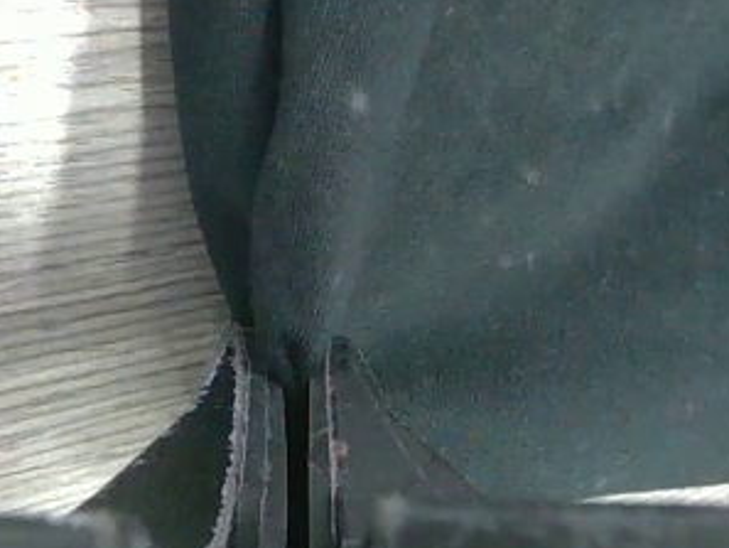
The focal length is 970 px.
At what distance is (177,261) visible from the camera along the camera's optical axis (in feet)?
0.498

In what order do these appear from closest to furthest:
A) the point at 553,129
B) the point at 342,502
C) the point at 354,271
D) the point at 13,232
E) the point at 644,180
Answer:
the point at 342,502 < the point at 13,232 < the point at 354,271 < the point at 553,129 < the point at 644,180

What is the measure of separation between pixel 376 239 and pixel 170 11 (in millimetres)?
52

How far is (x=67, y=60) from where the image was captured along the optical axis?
134 mm

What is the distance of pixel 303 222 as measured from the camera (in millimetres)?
149

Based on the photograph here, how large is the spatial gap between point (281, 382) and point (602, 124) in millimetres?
99

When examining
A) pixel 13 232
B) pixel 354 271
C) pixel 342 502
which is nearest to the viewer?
pixel 342 502

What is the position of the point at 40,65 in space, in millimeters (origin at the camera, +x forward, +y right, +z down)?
(132, -45, -29)

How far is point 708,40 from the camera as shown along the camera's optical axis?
8.18 inches

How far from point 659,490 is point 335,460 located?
16.2 centimetres

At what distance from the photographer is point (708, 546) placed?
35mm

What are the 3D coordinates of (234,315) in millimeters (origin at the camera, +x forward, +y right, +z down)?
(153, -21, 7)

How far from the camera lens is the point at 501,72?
0.572ft

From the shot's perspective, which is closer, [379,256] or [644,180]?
[379,256]

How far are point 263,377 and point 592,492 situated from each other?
121 millimetres

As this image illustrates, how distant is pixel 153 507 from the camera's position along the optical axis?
79 millimetres

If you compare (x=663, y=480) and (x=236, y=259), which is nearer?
(x=236, y=259)

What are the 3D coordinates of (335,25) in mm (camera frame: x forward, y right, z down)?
(148, -5, -39)

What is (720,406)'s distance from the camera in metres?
0.236

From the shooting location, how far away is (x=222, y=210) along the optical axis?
0.149 metres

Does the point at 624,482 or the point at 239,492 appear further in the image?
the point at 624,482

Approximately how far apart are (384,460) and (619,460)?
0.454 feet

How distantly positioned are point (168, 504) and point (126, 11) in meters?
0.083
